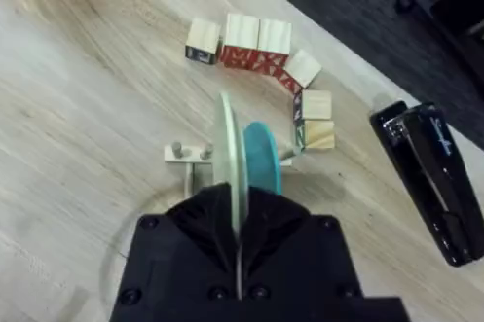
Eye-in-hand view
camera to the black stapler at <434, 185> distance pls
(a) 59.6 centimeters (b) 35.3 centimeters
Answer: (b) 35.3 centimeters
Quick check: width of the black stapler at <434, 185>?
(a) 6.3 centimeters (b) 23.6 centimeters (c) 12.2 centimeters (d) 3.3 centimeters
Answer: (a) 6.3 centimeters
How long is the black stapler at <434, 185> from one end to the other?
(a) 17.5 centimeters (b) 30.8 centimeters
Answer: (a) 17.5 centimeters
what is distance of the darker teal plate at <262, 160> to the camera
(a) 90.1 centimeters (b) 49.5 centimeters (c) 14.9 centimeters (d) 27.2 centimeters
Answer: (d) 27.2 centimeters
